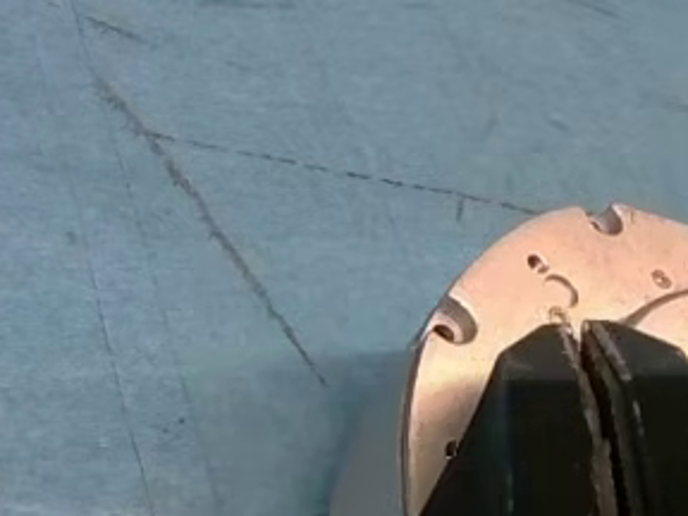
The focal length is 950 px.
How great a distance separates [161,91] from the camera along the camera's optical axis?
6.85 inches

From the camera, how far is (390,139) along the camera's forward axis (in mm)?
191

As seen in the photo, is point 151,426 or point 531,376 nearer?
point 531,376

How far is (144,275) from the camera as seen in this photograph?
0.148 metres

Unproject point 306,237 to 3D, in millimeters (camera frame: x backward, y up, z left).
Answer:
(-165, 3, 6)

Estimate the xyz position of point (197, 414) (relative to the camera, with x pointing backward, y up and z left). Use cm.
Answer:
(-13.6, -2.2, 2.0)

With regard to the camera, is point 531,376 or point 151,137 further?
point 151,137

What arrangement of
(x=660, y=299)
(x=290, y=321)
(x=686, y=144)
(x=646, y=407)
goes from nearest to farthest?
(x=646, y=407)
(x=660, y=299)
(x=290, y=321)
(x=686, y=144)

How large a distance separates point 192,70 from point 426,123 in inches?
1.94

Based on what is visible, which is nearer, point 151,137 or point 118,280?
point 118,280

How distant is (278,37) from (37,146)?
0.201ft

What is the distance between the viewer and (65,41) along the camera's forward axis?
173mm

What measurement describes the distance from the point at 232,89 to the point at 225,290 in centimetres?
4.8

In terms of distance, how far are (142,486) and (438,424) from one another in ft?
0.139

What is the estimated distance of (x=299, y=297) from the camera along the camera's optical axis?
15.6 cm

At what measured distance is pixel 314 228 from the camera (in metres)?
0.167

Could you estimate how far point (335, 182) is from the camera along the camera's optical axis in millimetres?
177

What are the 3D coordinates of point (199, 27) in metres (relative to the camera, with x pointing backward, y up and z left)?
(-0.189, 0.045, 0.027)

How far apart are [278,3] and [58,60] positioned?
5.4 cm

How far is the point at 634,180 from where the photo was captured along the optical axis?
21.8cm

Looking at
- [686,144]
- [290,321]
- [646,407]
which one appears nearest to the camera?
[646,407]

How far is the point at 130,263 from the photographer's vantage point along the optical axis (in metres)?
0.148

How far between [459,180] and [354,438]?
2.82 inches
